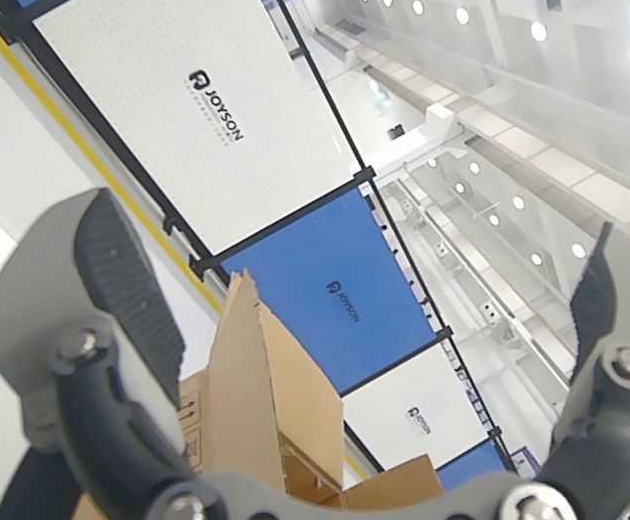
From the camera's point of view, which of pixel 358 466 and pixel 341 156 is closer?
pixel 341 156

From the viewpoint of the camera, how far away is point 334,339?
3383 millimetres

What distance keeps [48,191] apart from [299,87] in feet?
4.095

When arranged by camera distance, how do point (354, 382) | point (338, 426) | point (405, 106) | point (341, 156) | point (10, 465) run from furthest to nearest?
point (405, 106), point (354, 382), point (341, 156), point (338, 426), point (10, 465)

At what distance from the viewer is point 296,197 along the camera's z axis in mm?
2751

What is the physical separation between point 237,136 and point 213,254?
2.441 ft

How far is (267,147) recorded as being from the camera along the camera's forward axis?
2.559 metres

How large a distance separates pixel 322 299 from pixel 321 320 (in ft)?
0.570

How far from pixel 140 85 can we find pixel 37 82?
0.438 meters

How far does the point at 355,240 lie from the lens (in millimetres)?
2961

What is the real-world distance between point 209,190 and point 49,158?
851 mm

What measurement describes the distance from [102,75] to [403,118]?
34.277 feet

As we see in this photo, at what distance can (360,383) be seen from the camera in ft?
12.001

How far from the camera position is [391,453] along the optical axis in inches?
165.10

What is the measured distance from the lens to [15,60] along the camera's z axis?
2071 mm

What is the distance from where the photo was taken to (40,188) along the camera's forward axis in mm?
1823

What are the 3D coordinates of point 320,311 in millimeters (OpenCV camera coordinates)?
(46, 336, 3229)

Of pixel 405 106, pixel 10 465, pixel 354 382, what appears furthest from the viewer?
pixel 405 106

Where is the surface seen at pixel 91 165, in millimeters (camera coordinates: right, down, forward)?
(-1056, -450, 2294)

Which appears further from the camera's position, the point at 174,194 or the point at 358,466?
the point at 358,466

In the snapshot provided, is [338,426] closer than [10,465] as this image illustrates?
No

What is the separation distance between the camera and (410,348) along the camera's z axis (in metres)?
3.541

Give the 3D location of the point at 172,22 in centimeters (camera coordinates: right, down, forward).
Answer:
(-66.7, -110.5, 215.4)
